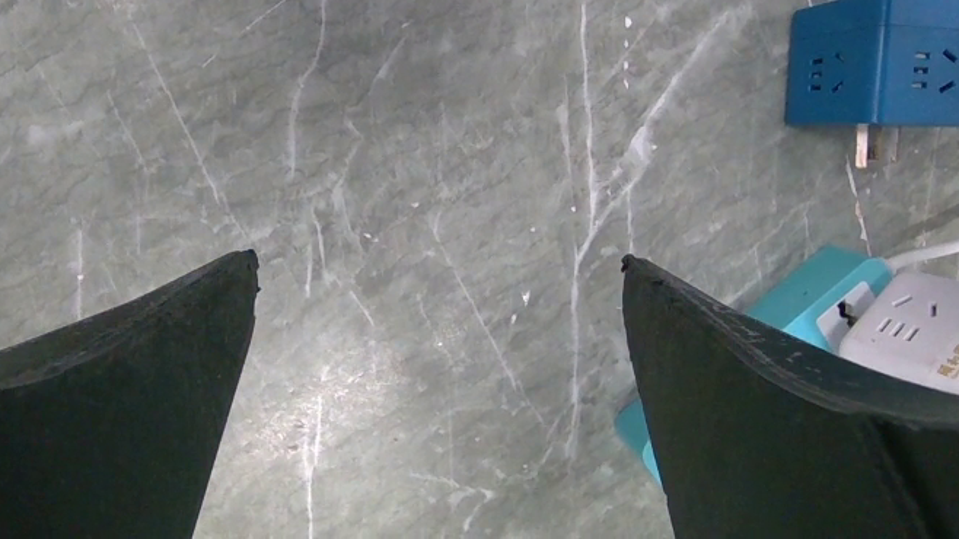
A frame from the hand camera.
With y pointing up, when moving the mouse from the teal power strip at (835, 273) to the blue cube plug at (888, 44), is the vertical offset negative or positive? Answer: Positive.
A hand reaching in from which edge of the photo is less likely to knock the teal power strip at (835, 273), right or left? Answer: Left.
